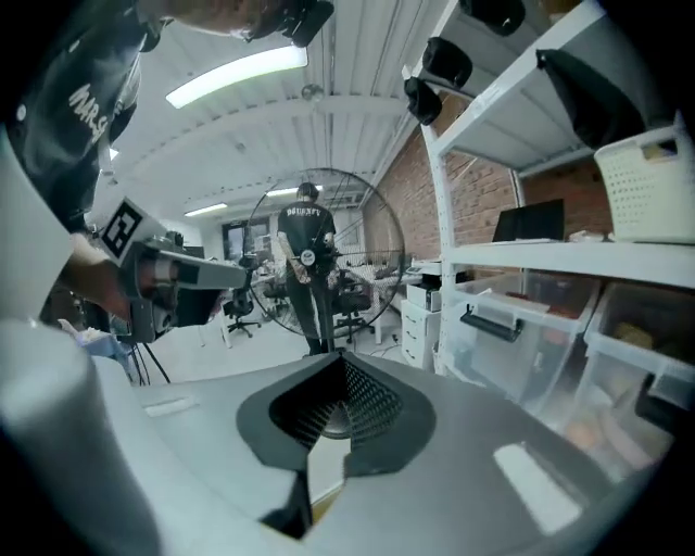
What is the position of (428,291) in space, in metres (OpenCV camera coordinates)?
(0.582, 0.126, 1.075)

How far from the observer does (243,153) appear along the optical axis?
2046mm

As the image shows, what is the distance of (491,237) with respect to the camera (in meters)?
0.88

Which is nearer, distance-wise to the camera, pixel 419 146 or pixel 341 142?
pixel 419 146

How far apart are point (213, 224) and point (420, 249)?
511.9cm

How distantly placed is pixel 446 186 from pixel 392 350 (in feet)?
5.23

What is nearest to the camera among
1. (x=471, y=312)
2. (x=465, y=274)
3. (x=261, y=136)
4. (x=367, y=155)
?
(x=471, y=312)

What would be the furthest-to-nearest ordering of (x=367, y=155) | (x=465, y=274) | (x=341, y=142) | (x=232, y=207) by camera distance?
(x=232, y=207) → (x=367, y=155) → (x=341, y=142) → (x=465, y=274)

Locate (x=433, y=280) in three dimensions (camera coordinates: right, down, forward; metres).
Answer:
(0.737, 0.059, 1.271)

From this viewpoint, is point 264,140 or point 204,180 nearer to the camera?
point 264,140

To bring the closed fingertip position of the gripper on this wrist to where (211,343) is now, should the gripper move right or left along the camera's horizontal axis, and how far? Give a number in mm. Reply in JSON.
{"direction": "left", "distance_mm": 1908}

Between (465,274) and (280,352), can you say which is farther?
(280,352)

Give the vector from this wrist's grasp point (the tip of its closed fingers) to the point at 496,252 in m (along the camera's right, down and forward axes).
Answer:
(0.402, -0.108, 0.230)

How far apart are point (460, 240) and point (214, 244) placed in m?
5.36

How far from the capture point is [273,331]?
2320mm

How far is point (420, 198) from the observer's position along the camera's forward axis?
1692mm

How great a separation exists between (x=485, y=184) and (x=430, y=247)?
0.88 meters

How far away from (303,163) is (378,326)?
3046 mm

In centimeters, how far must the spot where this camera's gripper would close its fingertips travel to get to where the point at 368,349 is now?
181.0

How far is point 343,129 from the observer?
74.53 inches

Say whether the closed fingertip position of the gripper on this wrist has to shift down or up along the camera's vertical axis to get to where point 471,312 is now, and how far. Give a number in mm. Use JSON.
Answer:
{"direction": "down", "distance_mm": 52}

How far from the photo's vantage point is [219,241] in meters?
3.90

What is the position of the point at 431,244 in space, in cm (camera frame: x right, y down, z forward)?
(92.6, -30.9, 163.0)

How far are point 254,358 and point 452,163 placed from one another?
9.019 ft

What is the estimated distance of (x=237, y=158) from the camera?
6.908 ft

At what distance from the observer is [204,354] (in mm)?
1575

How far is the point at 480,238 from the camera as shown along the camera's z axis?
38.65 inches
